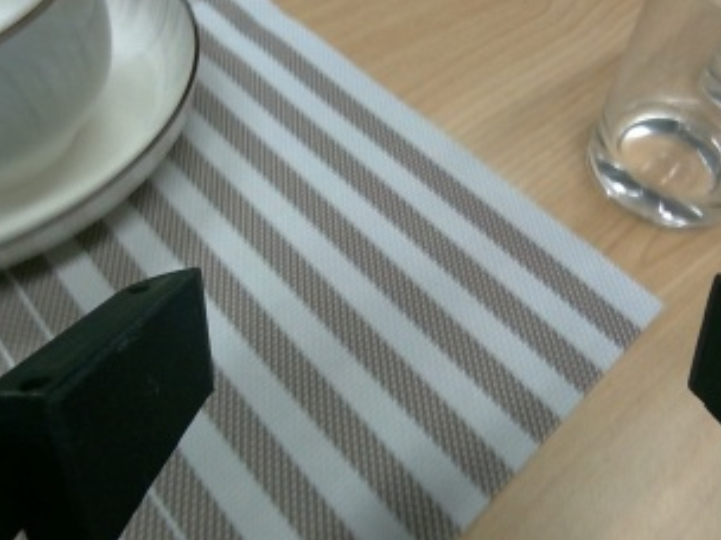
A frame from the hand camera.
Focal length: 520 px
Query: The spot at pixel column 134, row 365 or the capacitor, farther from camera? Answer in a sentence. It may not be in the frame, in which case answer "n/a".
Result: n/a
Query: Quick check: how far is the spot at pixel column 534, row 233 from the spot at pixel column 335, row 190? Tell me briefly.
Result: 7.8 cm or so.
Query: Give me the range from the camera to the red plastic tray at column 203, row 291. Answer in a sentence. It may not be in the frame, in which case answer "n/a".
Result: n/a
Query: Estimate the distance from the camera to the placemat at column 375, row 323. Tell me briefly. It may not be in the frame, in which case answer "n/a".
Result: 17.3 cm or so.
